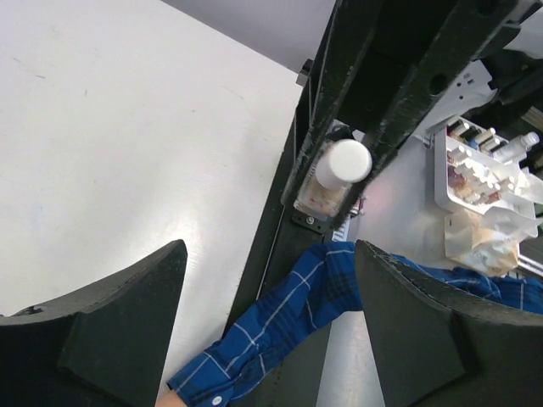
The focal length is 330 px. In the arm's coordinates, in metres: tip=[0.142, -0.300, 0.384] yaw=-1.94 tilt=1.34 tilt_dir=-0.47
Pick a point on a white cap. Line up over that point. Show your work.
White cap: at (344, 165)
Where the gripper would land: (176, 324)
Gap right in the image ≈ 0.014 m
Gap up in the image ≈ 0.020 m
Image right, in the arm's axes = (cos(yaw), sin(yaw)) = (cos(-1.94), sin(-1.94)) = (-0.361, -0.933)
Image up, in the arm's axes = (-sin(yaw), cos(yaw)) = (0.933, -0.361)
Move = gap right × image right + gap up × image up = 0.014 × (-0.361, -0.933) + 0.020 × (0.933, -0.361) = (0.014, -0.020) m
Goal = tip + move = (0.142, -0.300) + (0.014, -0.020) = (0.156, -0.320) m
Distance to move = √(0.014² + (-0.020)²) = 0.024 m
Lined up to begin with (within 0.02 m)? 0.024 ≥ 0.02, so no
